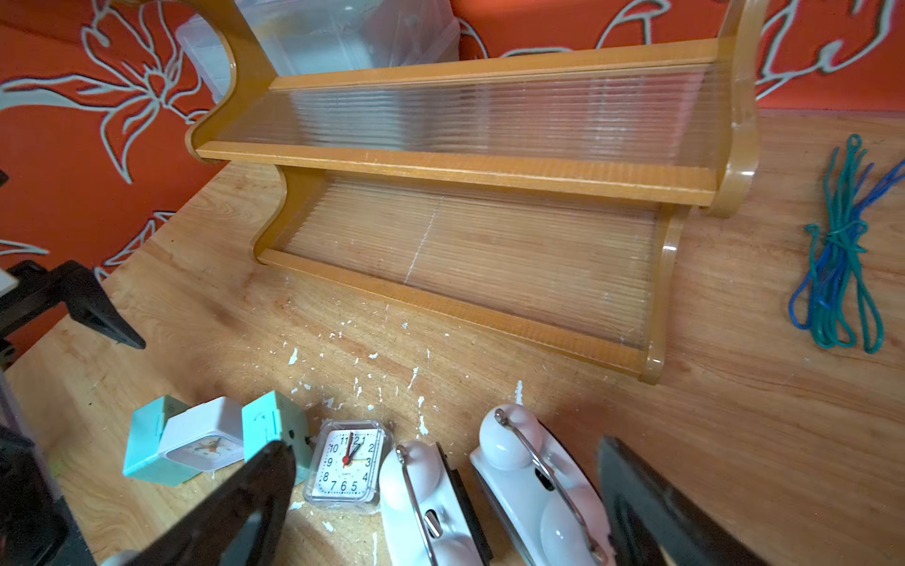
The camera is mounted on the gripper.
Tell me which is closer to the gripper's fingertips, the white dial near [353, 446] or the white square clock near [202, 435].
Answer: the white dial
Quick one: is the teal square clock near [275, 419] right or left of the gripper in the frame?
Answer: left
